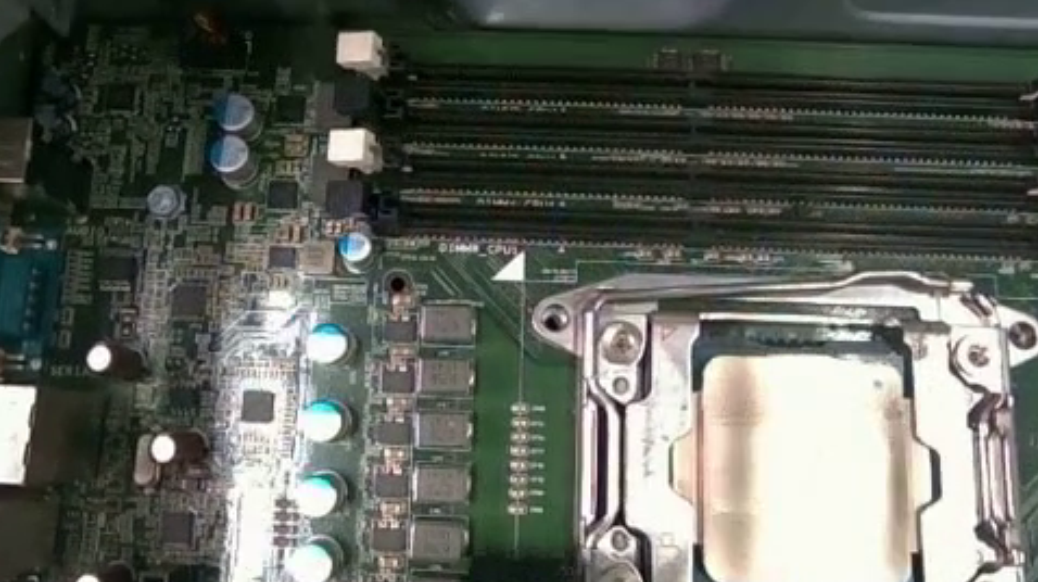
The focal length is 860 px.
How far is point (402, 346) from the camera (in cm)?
17.6
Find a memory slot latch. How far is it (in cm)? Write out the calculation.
Location: (357, 146)
Opposite edges: (326, 150), (381, 150)
Apparent span = 381 - 326 = 55 px
Actual span ≈ 1.1 cm
Distance = focal length · actual span / apparent span = 860 · 1.1 / 55 = 17.2 cm
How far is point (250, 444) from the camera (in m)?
0.173
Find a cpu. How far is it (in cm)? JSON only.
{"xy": [804, 470], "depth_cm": 16.3}
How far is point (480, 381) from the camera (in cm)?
17.5
